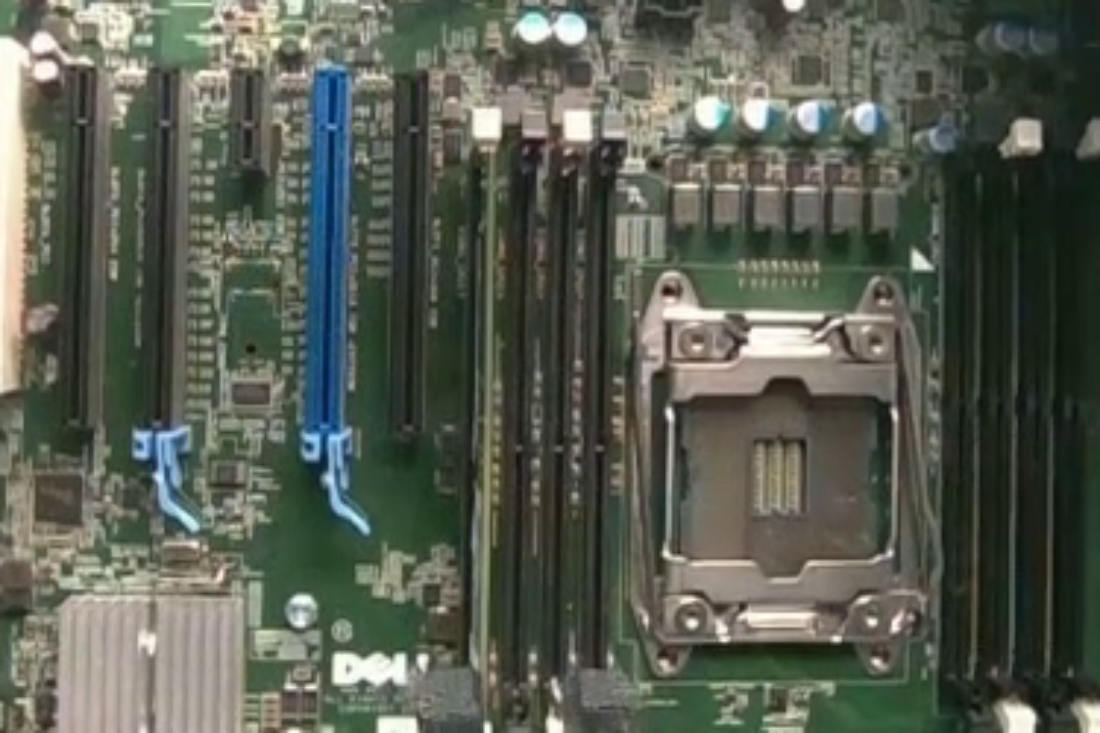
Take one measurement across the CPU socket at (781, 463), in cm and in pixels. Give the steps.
True size ≈ 8.5 cm
Opposite edges: (781, 312), (781, 643)
Apparent size = 643 − 312 = 331 px
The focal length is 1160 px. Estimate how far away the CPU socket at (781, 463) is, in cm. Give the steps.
Distance = focal length × true size / apparent size = 1160 × 8.5 / 331 = 29.8 cm
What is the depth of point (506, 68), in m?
0.299
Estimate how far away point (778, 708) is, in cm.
29.8
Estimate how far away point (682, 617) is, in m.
0.291
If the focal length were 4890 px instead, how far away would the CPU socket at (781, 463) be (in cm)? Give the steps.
Distance = focal length × true size / apparent size = 4890 × 8.5 / 331 = 125.6 cm
